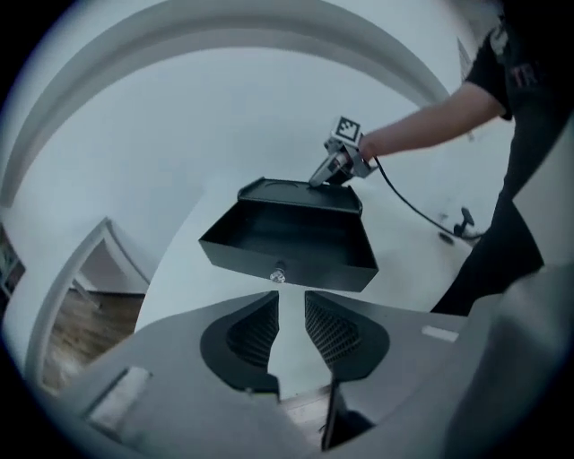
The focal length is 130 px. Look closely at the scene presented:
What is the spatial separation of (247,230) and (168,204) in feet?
1.643

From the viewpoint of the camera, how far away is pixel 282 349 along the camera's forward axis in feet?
0.386

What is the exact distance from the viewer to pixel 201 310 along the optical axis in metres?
0.057

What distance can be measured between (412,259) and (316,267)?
0.767 feet

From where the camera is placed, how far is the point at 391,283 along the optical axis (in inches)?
7.08

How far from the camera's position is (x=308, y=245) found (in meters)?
0.248

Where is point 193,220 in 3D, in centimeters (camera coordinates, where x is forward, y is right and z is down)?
(31.4, -25.0, -1.8)

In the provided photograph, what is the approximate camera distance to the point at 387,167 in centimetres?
64.7

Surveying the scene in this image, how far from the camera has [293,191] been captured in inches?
11.49

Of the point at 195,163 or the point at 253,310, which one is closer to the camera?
the point at 253,310

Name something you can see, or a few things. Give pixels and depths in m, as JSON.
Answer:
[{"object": "small silvery knob", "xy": [277, 276], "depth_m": 0.162}]

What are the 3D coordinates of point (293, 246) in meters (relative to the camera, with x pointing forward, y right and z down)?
(0.247, 0.010, 0.034)

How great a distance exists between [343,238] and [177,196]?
64.4 centimetres

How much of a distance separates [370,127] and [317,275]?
2.425 feet

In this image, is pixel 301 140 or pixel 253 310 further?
pixel 301 140

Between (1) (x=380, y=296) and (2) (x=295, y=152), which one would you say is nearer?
(1) (x=380, y=296)

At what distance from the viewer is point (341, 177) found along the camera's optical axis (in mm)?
354

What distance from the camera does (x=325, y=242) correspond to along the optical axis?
25.1 cm
